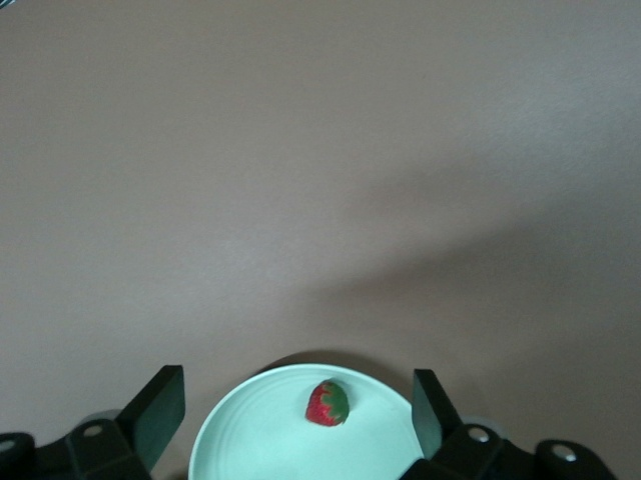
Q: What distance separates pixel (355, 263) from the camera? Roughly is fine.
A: roughly 30 centimetres
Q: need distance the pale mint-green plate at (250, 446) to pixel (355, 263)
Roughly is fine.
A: roughly 17 centimetres
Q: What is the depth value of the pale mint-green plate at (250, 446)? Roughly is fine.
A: roughly 31 centimetres
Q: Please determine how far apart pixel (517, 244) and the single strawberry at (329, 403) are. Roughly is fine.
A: roughly 18 centimetres
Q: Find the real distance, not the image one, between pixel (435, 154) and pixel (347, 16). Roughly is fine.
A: roughly 12 centimetres
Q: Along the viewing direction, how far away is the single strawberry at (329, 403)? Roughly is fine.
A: roughly 28 centimetres
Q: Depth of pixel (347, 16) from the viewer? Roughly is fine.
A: roughly 29 centimetres
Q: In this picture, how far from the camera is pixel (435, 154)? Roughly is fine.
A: roughly 29 centimetres
